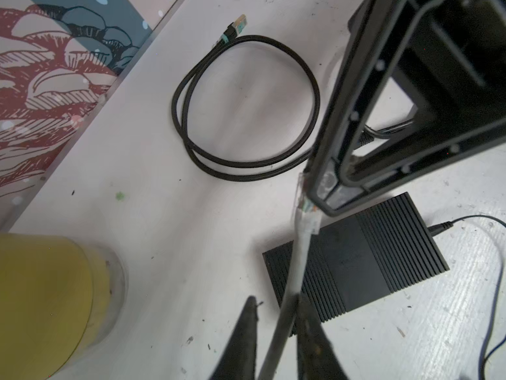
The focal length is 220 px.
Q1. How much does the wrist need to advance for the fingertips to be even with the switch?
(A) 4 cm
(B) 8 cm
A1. (B) 8 cm

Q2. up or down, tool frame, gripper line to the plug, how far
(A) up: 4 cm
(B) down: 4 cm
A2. (A) up: 4 cm

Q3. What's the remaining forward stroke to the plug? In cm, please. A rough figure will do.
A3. 1 cm

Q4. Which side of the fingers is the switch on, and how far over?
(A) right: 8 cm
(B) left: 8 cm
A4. (A) right: 8 cm

